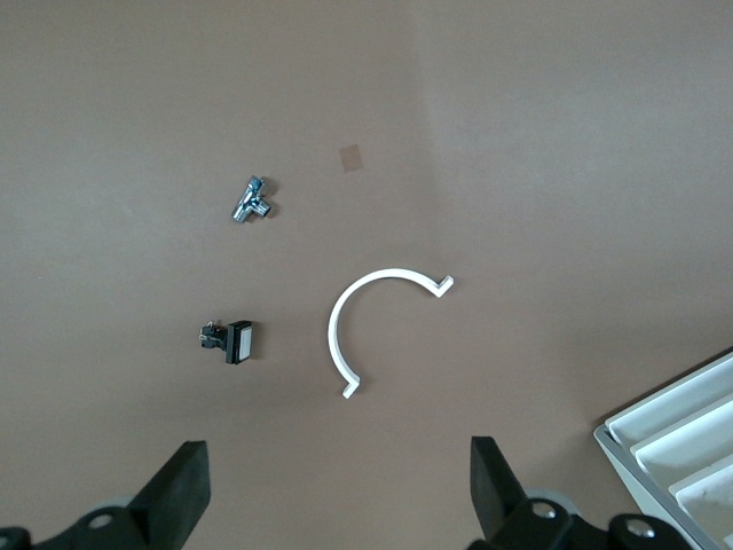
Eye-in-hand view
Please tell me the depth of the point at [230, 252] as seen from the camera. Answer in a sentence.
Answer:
The camera is separated from the point at [230, 252] by 56cm.
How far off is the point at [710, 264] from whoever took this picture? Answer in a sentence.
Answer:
The image puts the point at [710, 264] at a depth of 53cm.
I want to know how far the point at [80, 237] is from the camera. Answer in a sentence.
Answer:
In this image, the depth of the point at [80, 237] is roughly 57cm.
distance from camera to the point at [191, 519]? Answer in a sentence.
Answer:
The camera sees the point at [191, 519] at a depth of 14cm.
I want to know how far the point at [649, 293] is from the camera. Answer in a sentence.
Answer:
Along the camera's viewing axis, the point at [649, 293] is 54cm out.
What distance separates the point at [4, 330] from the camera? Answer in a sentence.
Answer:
The z-distance from the camera to the point at [4, 330] is 59cm.
